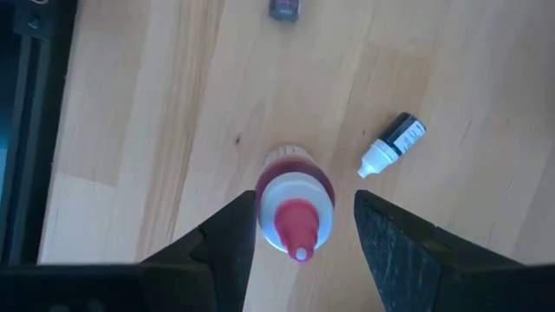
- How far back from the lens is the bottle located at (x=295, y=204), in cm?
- Estimated at 9.5 centimetres.
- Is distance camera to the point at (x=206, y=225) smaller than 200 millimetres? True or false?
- true
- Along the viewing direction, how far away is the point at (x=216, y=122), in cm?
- About 18.9 centimetres from the camera.
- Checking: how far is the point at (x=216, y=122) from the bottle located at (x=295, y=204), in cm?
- About 11.1 centimetres, straight-line.
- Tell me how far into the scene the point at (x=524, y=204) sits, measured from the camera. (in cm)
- About 19.2 centimetres from the camera.
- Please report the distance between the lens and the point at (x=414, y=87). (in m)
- 0.183 metres or so.
